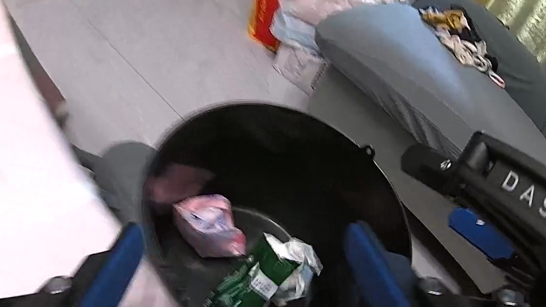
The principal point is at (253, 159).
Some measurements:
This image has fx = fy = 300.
What is the position of the pink wrapper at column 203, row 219 in centimetres, measured from the camera along the axes x right, y up, z backward?
Answer: (-4.6, -7.7, -31.1)
